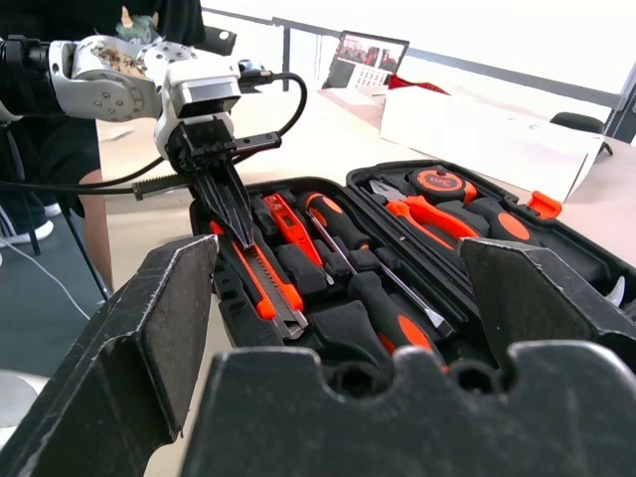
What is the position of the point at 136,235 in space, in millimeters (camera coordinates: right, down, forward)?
(-149, 0, 328)

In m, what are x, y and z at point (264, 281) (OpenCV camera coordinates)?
(-0.033, 0.031, 0.260)

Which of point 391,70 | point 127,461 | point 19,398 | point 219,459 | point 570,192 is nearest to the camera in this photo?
point 219,459

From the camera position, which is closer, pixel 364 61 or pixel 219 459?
pixel 219 459

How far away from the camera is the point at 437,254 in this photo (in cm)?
28.5

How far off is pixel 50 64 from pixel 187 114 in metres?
0.136

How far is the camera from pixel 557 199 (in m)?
0.444

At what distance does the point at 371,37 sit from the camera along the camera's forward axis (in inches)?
41.48

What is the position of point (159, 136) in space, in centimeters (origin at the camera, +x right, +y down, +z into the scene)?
(-11.1, -7.0, 28.0)

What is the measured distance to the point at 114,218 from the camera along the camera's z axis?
347 millimetres

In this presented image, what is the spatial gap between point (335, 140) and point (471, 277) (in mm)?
485

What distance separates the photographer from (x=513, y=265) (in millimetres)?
79

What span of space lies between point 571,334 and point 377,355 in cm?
15.7

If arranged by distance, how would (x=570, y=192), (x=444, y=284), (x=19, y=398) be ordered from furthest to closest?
(x=570, y=192), (x=19, y=398), (x=444, y=284)

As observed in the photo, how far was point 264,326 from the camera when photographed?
0.750ft

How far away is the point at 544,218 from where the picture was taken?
352 millimetres

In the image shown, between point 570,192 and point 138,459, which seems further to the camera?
point 570,192

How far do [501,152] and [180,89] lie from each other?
37.8 centimetres

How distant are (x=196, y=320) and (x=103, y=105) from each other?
12.40 inches

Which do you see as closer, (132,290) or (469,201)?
(132,290)

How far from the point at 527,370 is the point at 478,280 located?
0.051 meters

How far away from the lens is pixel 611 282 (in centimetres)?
29.4

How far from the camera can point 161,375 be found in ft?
0.208
